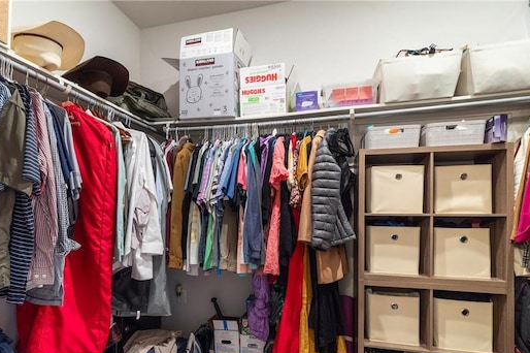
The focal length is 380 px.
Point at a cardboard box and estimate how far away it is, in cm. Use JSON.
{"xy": [211, 73], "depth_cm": 218.8}
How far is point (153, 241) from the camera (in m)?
1.83
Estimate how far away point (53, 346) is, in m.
1.64
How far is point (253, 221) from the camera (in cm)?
196.4
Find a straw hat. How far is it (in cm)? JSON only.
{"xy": [48, 44], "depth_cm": 166.4}
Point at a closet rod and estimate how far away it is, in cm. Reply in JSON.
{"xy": [260, 124], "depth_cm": 228.4}
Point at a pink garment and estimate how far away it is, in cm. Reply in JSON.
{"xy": [275, 209], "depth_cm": 197.1}
